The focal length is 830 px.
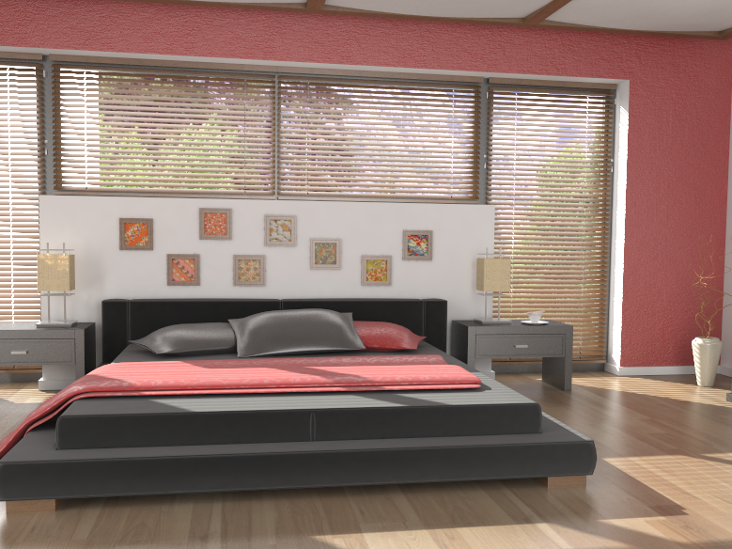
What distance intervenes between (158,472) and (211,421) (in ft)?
0.91

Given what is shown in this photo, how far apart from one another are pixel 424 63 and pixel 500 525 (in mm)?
3629

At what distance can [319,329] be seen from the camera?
4.69m

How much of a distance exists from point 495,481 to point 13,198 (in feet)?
12.2

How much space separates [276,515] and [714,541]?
1458 millimetres

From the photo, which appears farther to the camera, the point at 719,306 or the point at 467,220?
the point at 719,306

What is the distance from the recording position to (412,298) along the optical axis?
5.57 metres

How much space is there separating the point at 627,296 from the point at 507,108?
1.59 meters

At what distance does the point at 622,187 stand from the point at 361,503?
12.3 feet

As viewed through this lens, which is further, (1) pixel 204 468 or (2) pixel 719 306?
(2) pixel 719 306

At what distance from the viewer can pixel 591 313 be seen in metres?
6.09

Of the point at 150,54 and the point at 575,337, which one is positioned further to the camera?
the point at 575,337

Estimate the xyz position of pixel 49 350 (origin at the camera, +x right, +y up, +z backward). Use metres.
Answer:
(-1.80, -0.43, -4.80)

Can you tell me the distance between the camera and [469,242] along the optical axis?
561cm

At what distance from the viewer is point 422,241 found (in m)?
5.56

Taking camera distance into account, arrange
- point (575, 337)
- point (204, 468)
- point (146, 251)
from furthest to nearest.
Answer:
1. point (575, 337)
2. point (146, 251)
3. point (204, 468)

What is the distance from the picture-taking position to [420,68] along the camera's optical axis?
5.61 m

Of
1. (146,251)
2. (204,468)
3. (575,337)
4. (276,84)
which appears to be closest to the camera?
(204,468)

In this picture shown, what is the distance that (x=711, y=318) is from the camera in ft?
17.9

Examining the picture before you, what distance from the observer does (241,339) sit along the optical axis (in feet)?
15.3

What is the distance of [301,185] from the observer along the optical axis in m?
5.76

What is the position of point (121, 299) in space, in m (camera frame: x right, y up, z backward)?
(-1.49, -0.15, -5.15)

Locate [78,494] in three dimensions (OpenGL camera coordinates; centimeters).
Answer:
(-100, -77, -291)
